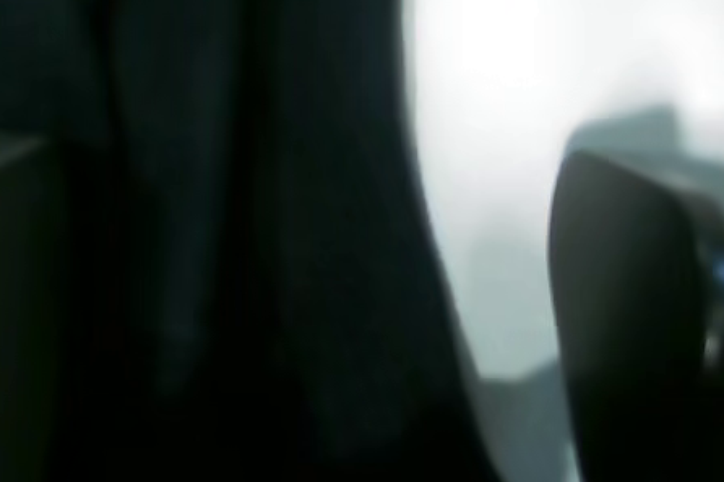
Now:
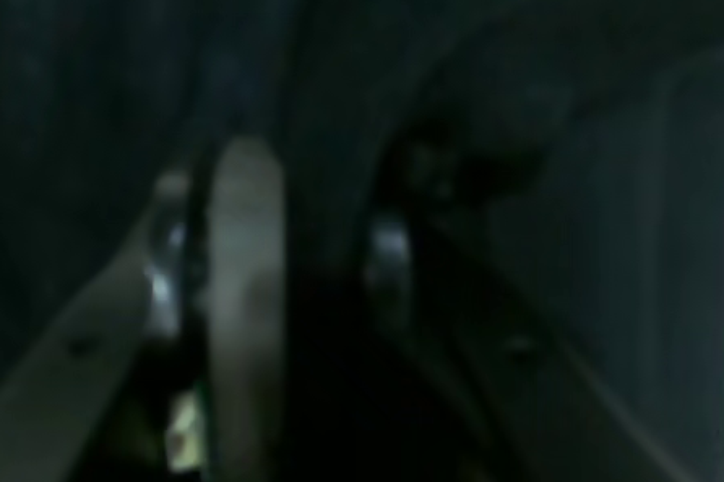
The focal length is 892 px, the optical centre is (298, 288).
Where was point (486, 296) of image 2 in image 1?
on the gripper
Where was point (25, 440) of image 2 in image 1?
on the gripper
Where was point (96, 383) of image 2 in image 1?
on the gripper
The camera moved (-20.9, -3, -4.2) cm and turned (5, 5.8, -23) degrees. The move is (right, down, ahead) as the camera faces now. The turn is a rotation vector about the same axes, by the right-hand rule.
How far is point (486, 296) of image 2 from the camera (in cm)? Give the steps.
Same point in image 1: it moves with the camera, so can't triangulate
Estimated depth: about 9.3 cm
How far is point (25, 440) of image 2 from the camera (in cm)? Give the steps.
Same point in image 1: it moves with the camera, so can't triangulate
Estimated depth: about 7.3 cm
